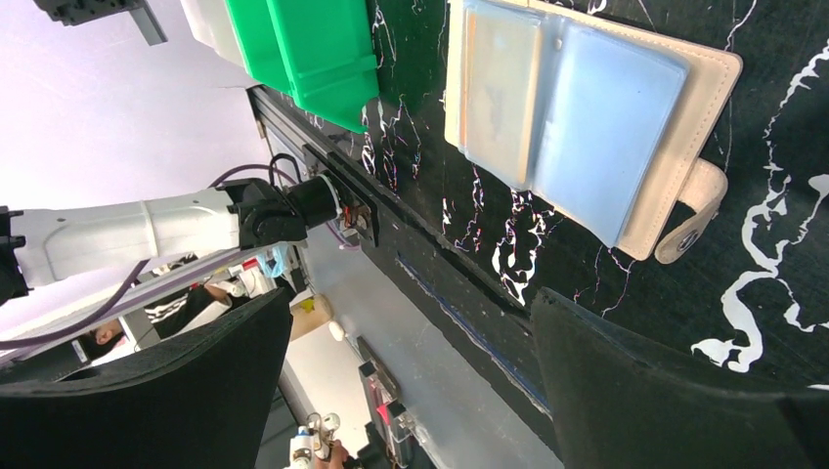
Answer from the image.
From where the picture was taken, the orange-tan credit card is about 24.0 centimetres away.
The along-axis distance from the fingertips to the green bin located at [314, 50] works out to 23.1 centimetres.
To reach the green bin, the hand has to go left.
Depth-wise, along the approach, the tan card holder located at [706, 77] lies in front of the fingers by 6.5 centimetres.
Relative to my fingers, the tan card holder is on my right.
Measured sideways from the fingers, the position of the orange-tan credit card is 5.1 centimetres to the right.
